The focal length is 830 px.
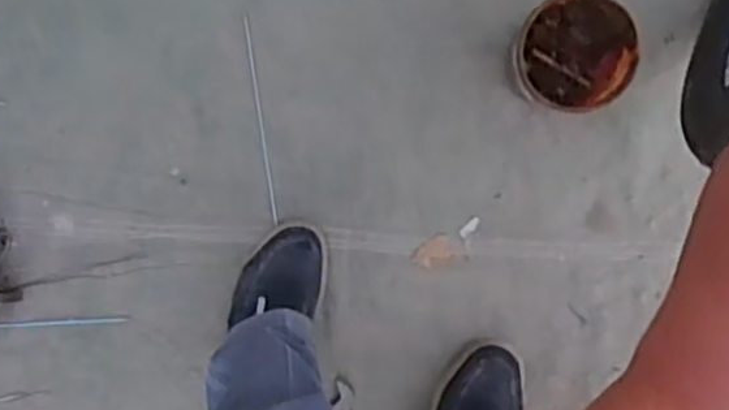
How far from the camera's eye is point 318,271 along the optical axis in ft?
3.251

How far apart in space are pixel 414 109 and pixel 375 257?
0.598 feet

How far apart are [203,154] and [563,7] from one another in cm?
43.0

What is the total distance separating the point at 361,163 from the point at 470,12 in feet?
0.708

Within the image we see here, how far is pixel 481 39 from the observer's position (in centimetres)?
99.5

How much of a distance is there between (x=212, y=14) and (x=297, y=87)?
12.9cm

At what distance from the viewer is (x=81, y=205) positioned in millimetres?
974

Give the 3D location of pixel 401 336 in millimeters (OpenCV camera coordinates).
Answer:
(45, 162, 1018)

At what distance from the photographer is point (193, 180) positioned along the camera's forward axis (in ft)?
3.226

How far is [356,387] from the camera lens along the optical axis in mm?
1029

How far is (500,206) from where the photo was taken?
3.324 feet

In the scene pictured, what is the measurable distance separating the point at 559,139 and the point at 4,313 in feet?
2.267

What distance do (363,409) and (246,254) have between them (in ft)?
0.806

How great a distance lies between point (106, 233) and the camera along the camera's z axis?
0.983m

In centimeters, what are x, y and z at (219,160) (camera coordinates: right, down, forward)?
(-17.3, -5.3, 98.0)

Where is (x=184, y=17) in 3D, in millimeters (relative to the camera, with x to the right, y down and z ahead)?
(-208, -216, 950)

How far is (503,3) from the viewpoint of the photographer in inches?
38.92

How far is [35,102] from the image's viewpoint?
949 mm
